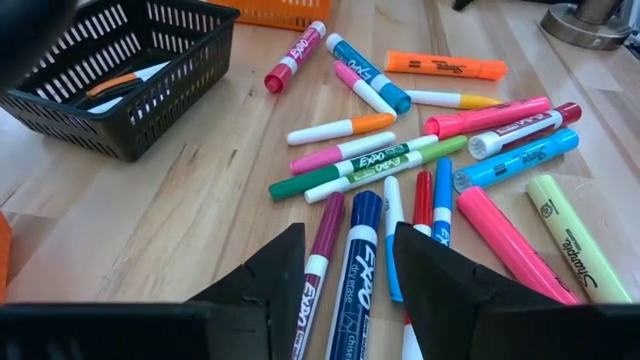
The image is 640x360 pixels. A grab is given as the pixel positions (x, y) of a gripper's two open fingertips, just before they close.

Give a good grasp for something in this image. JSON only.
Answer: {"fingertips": [[274, 52], [327, 63]]}

